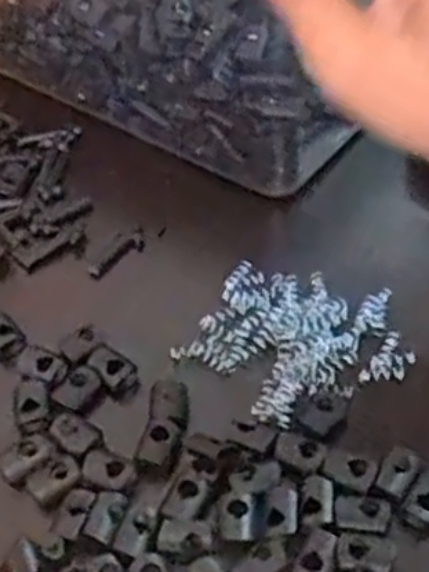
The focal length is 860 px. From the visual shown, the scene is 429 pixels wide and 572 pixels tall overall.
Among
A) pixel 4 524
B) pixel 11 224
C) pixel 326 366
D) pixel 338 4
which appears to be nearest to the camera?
pixel 338 4

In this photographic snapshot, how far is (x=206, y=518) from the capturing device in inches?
12.56

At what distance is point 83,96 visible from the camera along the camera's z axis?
491mm

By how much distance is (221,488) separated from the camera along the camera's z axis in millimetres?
327

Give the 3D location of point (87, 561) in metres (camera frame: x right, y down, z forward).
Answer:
(-0.046, 0.099, 0.311)

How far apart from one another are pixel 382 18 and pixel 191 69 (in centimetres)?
15.5

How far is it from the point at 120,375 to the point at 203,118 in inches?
5.50

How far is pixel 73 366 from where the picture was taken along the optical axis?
0.373 m

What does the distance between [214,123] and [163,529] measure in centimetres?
20.3

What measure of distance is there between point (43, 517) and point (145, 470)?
0.138 ft

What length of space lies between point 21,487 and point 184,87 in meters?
0.204

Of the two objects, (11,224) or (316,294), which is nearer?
(316,294)

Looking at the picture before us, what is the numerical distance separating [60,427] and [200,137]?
172 millimetres

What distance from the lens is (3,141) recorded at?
0.489m

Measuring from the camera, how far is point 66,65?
18.87 inches

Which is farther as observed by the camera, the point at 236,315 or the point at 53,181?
the point at 53,181

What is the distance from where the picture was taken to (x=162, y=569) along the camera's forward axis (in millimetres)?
308

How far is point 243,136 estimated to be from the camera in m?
0.424

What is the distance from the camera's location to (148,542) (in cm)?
31.6

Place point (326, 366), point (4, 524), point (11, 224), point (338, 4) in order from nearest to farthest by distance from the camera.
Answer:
point (338, 4)
point (4, 524)
point (326, 366)
point (11, 224)

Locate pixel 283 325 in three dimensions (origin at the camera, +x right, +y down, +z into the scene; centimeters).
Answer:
(3.1, 1.7, 37.9)

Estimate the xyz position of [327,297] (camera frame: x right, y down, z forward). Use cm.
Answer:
(5.1, 0.5, 38.5)
